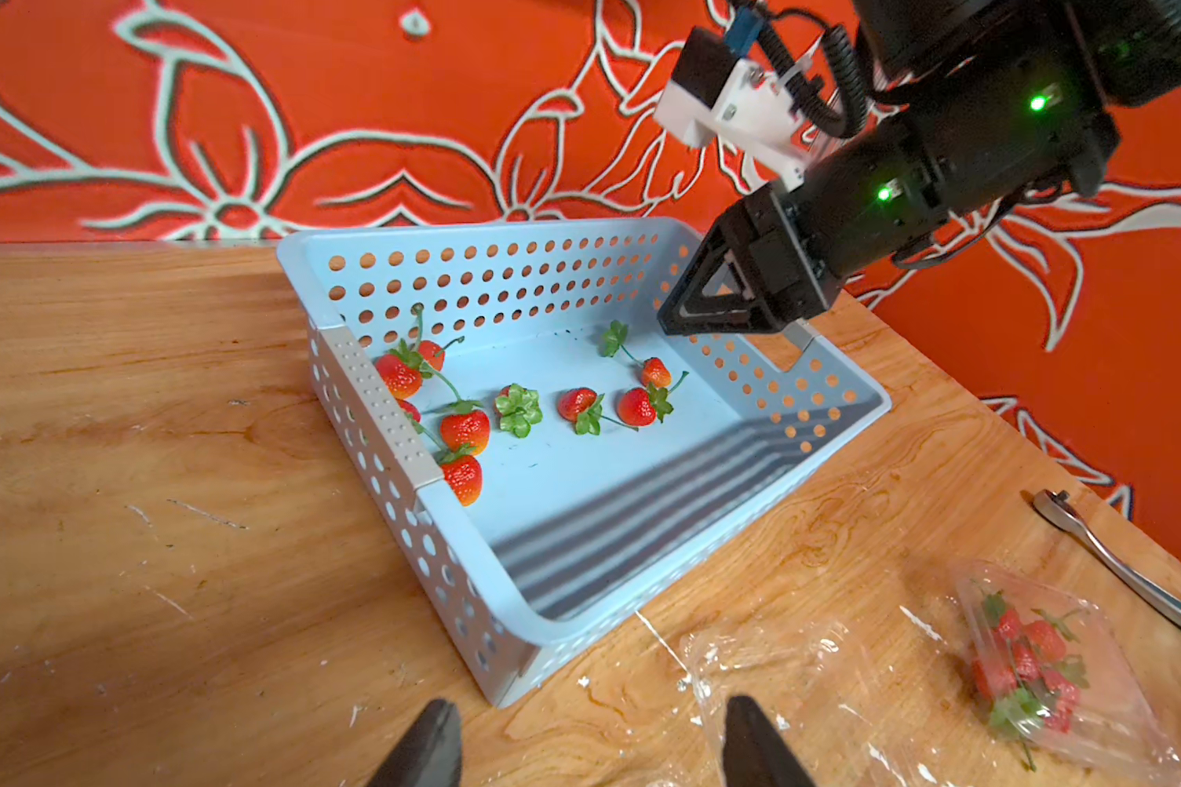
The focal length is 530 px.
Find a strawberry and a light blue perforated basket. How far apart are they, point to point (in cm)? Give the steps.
Strawberry: at (1040, 632), depth: about 30.5 cm
Light blue perforated basket: at (595, 515), depth: about 29.5 cm
Gap across the image: about 26.6 cm
Depth gap = 30.5 - 29.5 = 1.0 cm
Straight-line distance = sqrt(gap across the image^2 + depth gap^2) = sqrt(26.6^2 + 1.0^2) = 26.6 cm
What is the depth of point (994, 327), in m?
0.624
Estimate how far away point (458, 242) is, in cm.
29.1
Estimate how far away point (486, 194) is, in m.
0.467
